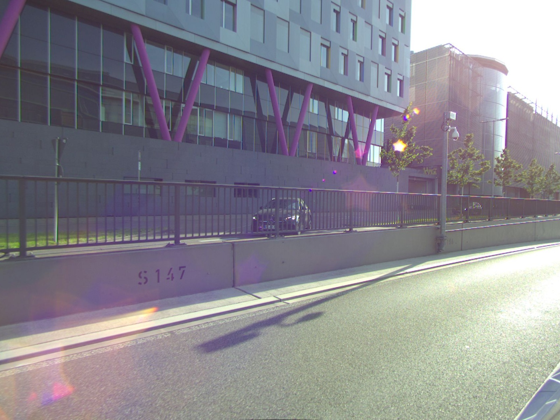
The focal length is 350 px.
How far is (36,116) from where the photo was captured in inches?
769

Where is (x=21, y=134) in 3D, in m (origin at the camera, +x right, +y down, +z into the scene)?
(-13.51, -3.79, 18.13)

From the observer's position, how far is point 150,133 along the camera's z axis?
2381 cm

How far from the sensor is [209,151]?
2528 centimetres

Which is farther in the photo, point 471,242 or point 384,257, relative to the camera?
point 471,242

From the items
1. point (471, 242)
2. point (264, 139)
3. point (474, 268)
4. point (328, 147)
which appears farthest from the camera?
point (328, 147)

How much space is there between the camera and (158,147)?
2283cm

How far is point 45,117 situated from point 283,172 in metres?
17.2

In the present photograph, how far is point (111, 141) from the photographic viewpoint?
68.8ft

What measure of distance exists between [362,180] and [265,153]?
13.3 meters

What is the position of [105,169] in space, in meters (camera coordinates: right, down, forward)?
(-10.44, -2.36, 20.86)

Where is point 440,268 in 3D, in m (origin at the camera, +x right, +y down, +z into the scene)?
(4.05, 1.41, 8.75)

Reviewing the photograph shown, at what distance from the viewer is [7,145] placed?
17818 mm

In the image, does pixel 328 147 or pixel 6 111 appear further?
pixel 328 147

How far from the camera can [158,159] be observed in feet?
75.0

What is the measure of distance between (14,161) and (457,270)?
20805 millimetres

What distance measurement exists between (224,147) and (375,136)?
23.0m

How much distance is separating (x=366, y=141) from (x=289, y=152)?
38.7ft

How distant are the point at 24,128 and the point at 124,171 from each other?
5.33 meters

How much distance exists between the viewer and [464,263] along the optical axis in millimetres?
9678

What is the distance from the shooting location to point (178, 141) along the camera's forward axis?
23.7 metres

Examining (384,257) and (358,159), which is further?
(358,159)

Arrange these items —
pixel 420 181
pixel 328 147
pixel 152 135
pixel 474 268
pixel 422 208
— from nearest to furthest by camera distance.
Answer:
pixel 474 268 → pixel 422 208 → pixel 152 135 → pixel 328 147 → pixel 420 181
